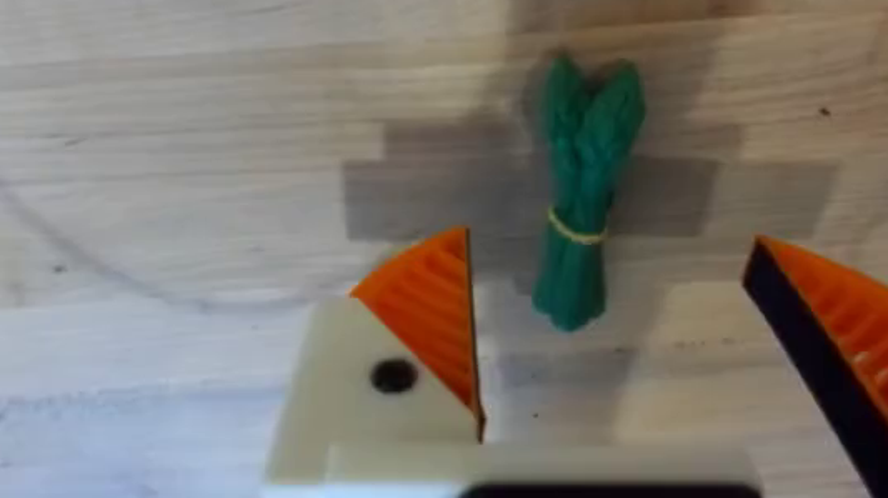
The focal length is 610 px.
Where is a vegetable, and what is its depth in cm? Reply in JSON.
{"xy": [580, 190], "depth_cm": 19.8}
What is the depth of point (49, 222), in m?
0.218
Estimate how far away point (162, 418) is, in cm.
27.2
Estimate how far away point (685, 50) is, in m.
0.199
